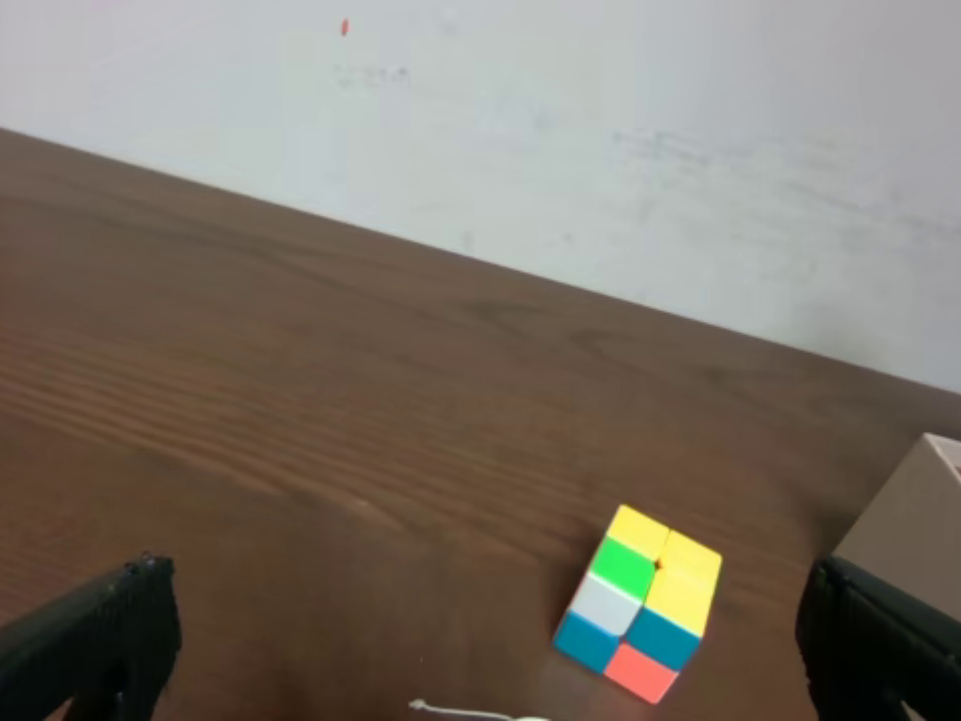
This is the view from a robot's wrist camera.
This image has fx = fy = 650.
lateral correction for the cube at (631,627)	Right.
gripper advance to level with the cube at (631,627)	0.12 m.
